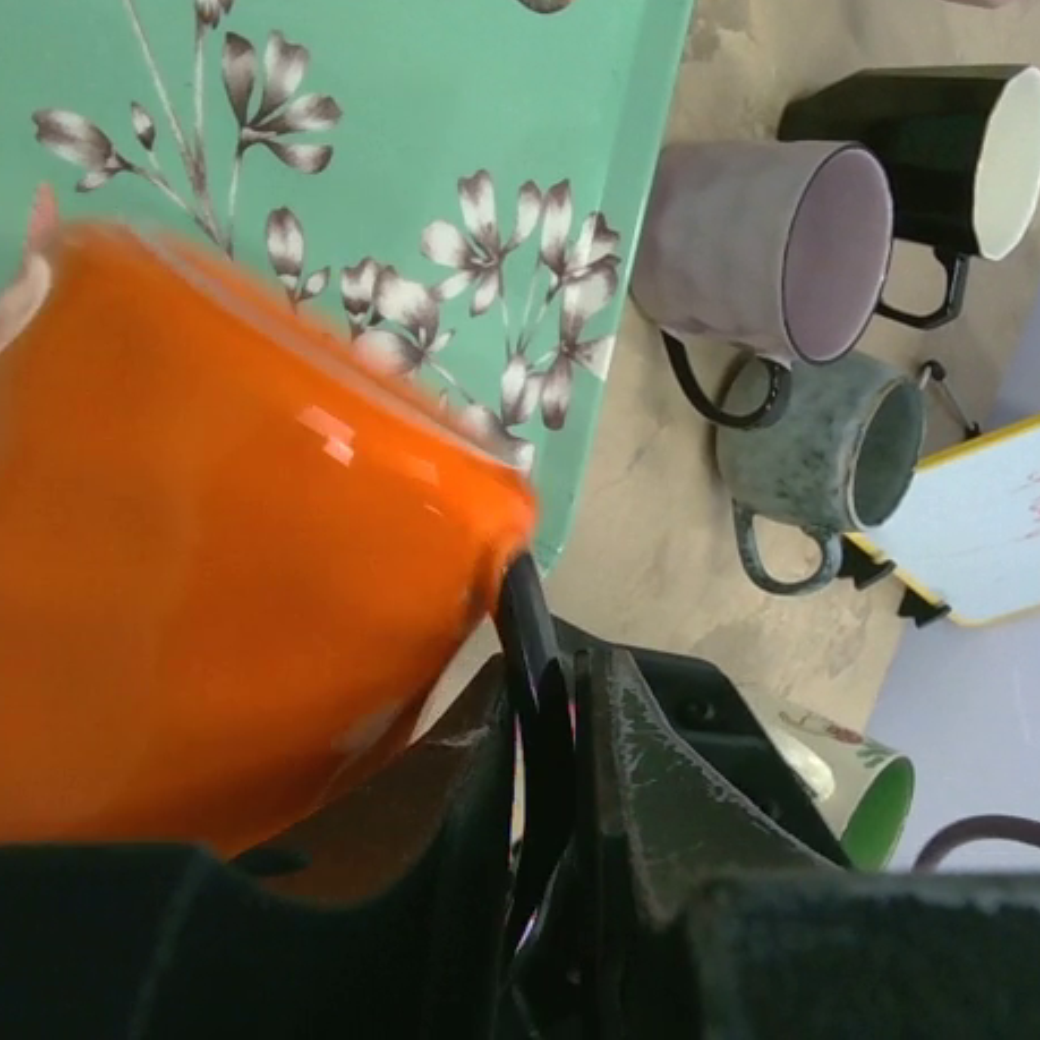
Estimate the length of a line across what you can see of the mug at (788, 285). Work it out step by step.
Actual size ~ 11.0 cm
Opposite edges: (631, 285), (880, 285)
Size in pixels = 880 - 631 = 249 px
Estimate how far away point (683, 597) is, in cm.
54.3
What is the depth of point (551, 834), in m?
0.121
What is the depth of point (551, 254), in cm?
38.9
